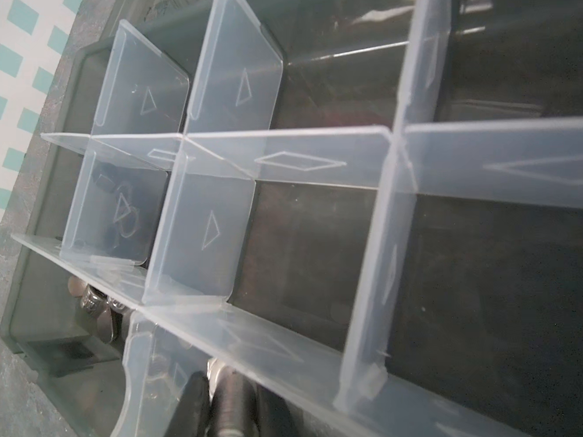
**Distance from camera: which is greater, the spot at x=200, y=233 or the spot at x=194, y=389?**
The farther one is the spot at x=200, y=233.

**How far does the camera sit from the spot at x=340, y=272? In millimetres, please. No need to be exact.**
Roughly 131 millimetres.

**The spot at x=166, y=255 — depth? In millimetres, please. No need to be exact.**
That's 106 millimetres.

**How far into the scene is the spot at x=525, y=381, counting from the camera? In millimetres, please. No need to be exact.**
I'd estimate 102 millimetres.

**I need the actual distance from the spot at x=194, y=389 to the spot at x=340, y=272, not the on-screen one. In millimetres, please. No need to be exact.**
Somewhere around 74 millimetres.

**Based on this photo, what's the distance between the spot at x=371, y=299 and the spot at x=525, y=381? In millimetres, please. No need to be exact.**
I get 64 millimetres.

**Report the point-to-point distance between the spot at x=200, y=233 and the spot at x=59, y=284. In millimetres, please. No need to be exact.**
Around 159 millimetres, point to point.

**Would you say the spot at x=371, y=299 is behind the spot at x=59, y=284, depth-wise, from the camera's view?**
no

